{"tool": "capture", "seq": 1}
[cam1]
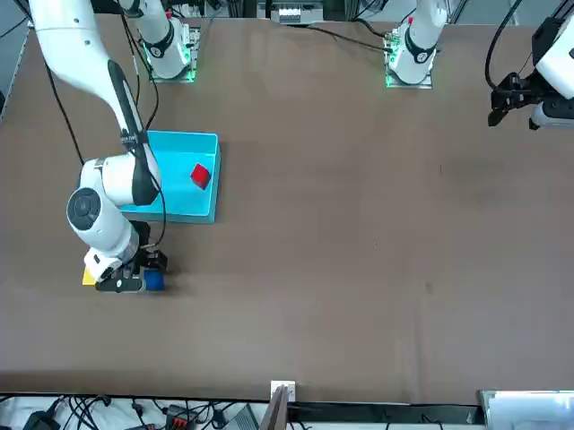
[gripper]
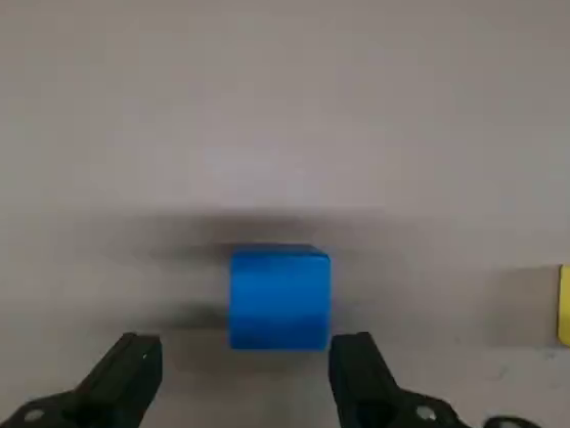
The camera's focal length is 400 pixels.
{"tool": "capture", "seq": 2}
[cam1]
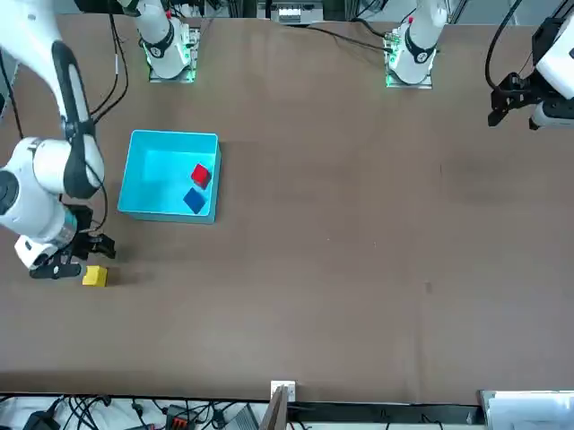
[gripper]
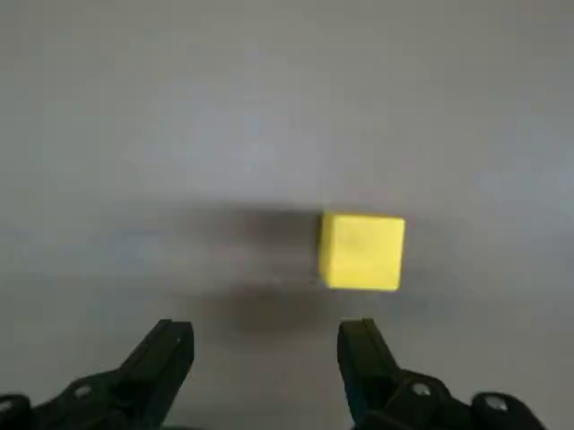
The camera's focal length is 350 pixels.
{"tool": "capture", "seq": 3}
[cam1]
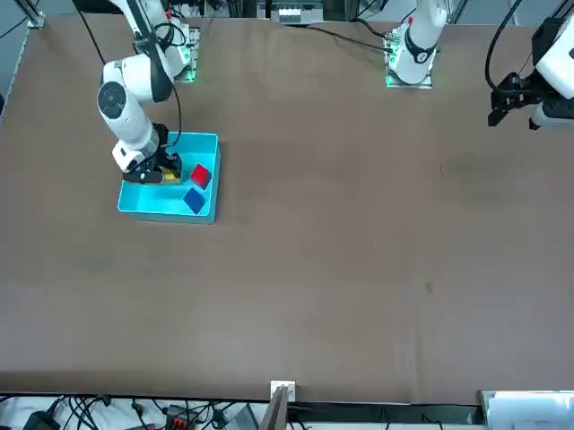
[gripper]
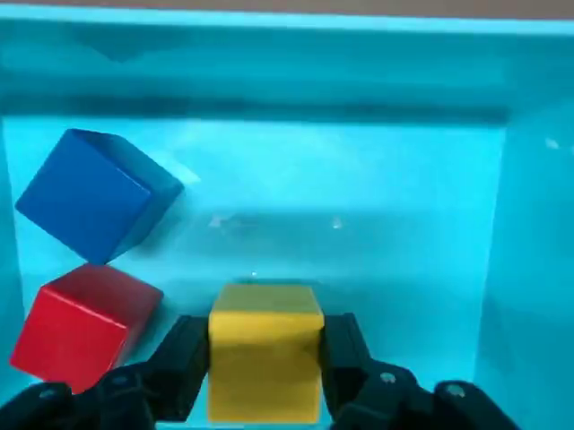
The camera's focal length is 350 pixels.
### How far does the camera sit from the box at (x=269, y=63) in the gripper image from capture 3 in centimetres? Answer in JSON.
{"estimate_cm": 14.1}

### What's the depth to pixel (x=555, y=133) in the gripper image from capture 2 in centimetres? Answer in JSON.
{"estimate_cm": 28.2}

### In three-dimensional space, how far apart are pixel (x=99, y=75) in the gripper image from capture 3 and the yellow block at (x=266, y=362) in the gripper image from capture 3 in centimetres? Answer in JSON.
{"estimate_cm": 15.2}

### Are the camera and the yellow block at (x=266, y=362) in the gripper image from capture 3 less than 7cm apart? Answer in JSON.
{"estimate": false}

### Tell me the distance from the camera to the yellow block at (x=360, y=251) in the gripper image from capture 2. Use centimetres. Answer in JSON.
{"estimate_cm": 23.1}

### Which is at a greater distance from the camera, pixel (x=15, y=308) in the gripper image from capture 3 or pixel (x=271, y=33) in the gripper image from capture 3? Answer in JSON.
{"estimate": "pixel (x=15, y=308) in the gripper image from capture 3"}

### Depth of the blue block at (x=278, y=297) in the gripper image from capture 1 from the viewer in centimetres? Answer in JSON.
{"estimate_cm": 19.0}

